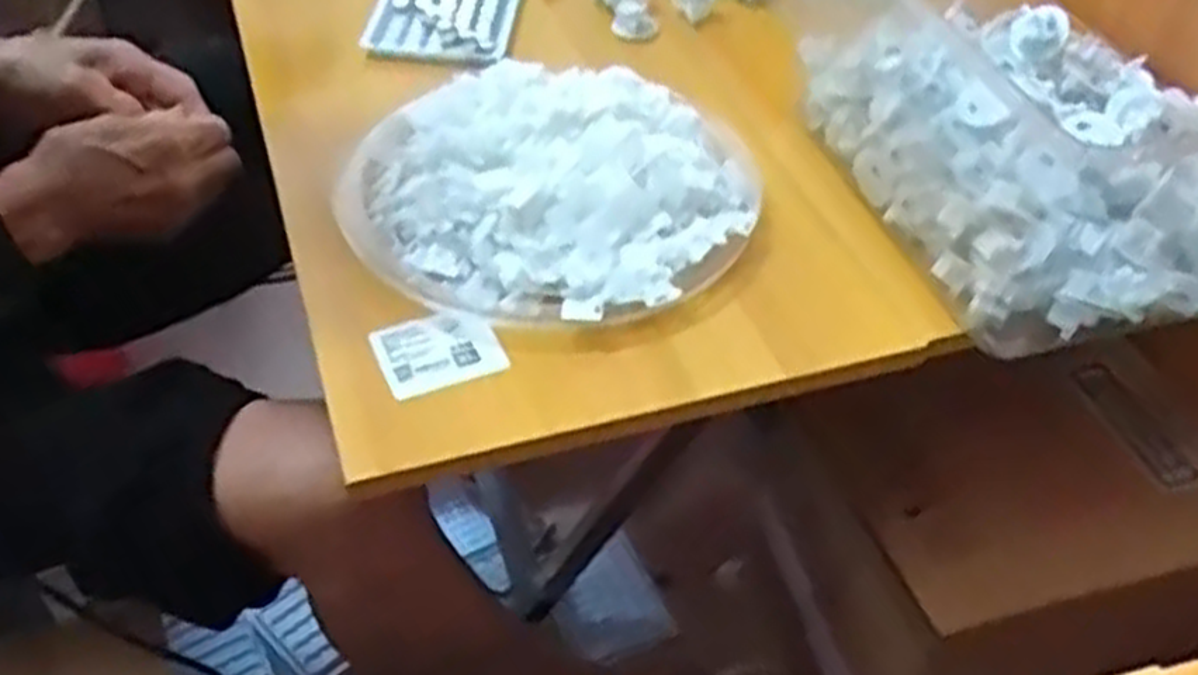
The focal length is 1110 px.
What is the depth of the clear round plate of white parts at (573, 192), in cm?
61.8
